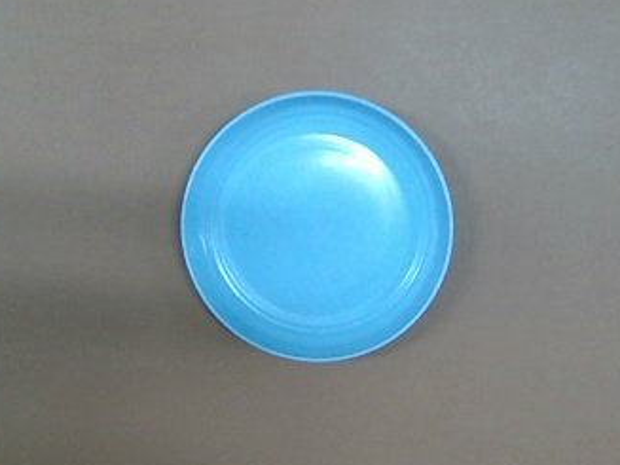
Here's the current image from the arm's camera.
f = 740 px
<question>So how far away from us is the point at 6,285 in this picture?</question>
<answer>Around 57.6 cm.</answer>
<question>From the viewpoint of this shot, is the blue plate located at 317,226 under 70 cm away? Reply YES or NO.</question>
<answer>YES.</answer>
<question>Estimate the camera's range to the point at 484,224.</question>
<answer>Around 54.5 cm.</answer>
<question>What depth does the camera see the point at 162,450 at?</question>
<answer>Around 58.5 cm.</answer>
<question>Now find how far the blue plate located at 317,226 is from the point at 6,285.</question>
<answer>Around 24.6 cm.</answer>
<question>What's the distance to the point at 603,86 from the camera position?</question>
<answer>Around 52.6 cm.</answer>
